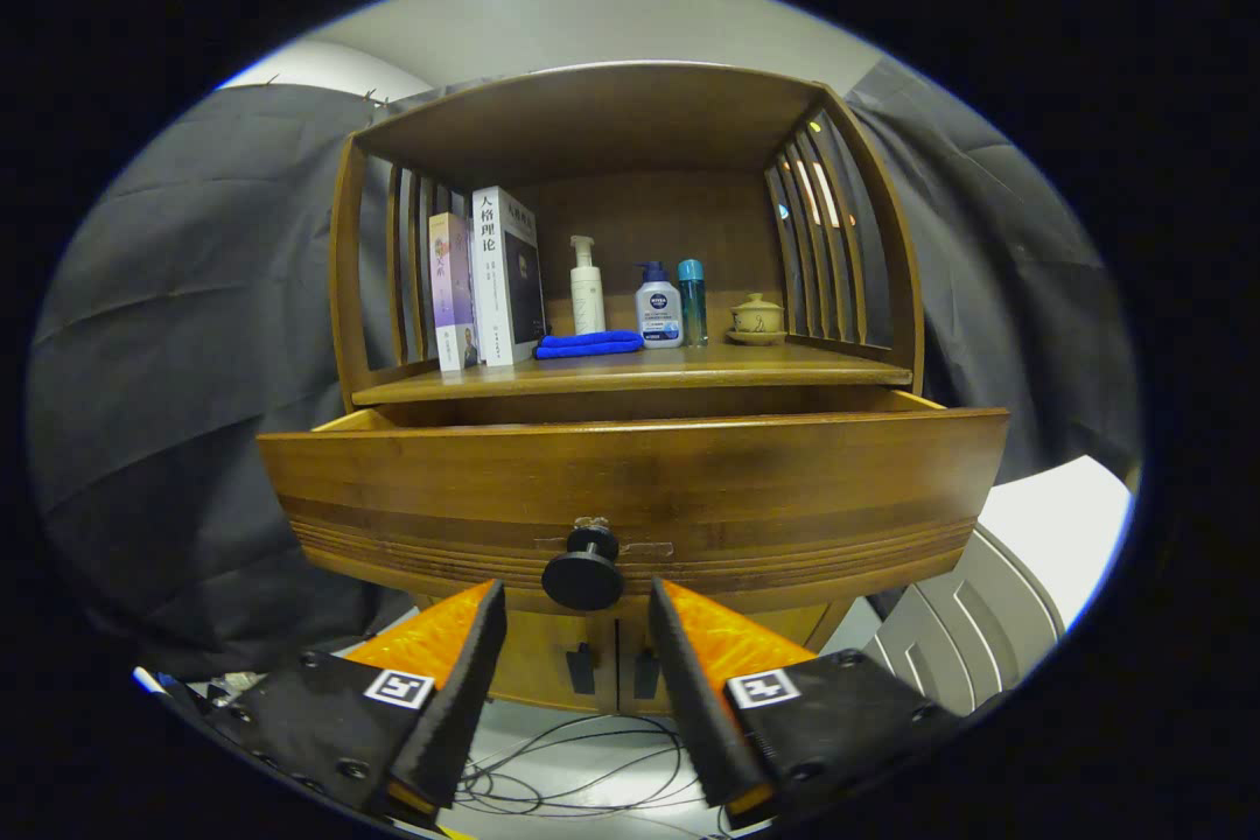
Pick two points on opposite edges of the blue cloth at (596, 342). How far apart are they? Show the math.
Physical span ≈ 13.1 cm
Edges: (537, 348), (641, 339)
Apparent span = sqrt((641 - 537)^2 + (348 - 339)^2) = 104 px
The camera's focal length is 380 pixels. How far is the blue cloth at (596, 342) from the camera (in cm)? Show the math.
Depth = focal length * physical span / apparent span = 380 * 13.1 / 104 = 47.9 cm
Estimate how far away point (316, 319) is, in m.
0.71
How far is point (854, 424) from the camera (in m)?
0.14
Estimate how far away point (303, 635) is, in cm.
67.5
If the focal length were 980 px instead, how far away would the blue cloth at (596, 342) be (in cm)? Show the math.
Depth = focal length * physical span / apparent span = 980 * 13.1 / 104 = 123.4 cm
